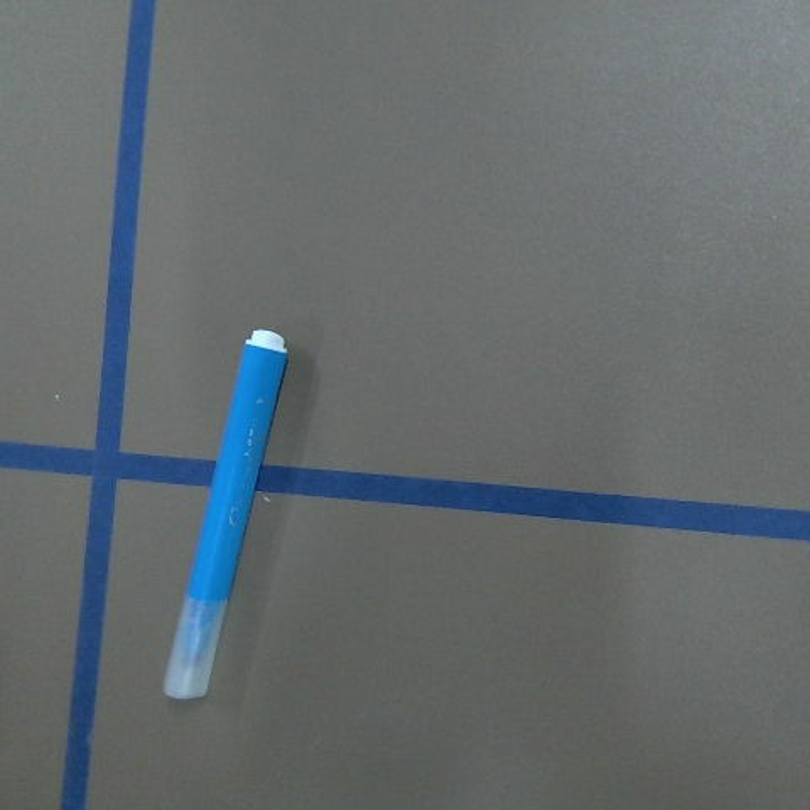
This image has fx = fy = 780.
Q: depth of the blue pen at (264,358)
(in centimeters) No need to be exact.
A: about 28 centimeters
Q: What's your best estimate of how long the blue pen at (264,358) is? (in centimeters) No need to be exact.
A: about 13 centimeters
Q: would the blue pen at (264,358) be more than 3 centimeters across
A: no
